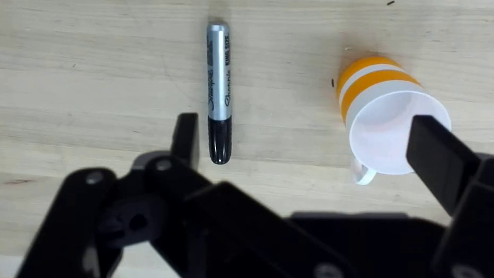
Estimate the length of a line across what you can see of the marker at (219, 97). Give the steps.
True size: about 14.1 cm
Endpoints: (218, 20), (220, 164)
Apparent size = sqrt((220 - 218)^2 + (164 - 20)^2) = 144 px
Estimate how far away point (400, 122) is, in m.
0.295
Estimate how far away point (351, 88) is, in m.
0.325
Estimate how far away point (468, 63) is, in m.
0.351
